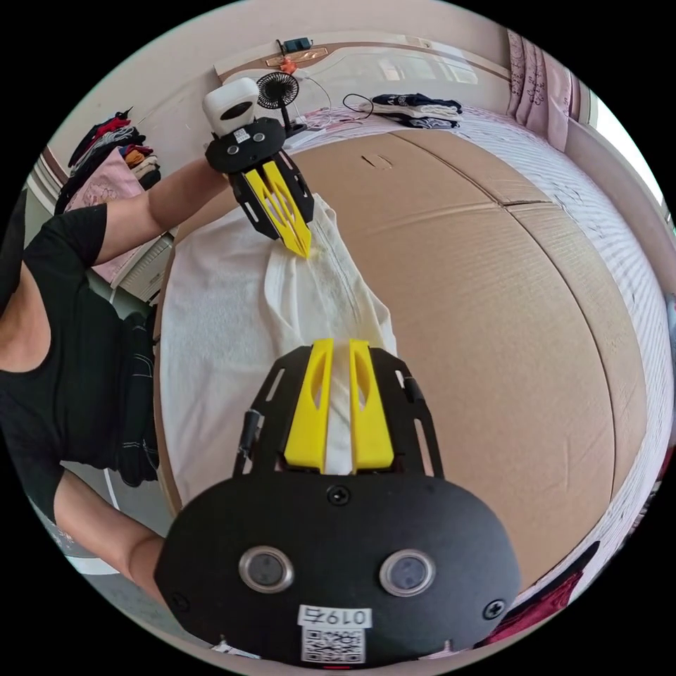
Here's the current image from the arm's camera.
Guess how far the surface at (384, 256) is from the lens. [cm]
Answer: The camera is 34.0 centimeters from the surface at (384, 256).
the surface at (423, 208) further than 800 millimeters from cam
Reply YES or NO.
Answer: NO
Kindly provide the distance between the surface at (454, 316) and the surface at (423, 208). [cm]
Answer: approx 28.1 centimeters
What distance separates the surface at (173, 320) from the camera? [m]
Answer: Close to 0.385 meters.
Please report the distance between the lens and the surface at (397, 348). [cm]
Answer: Around 28.6 centimeters.
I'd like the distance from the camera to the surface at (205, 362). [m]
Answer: Roughly 0.329 meters.
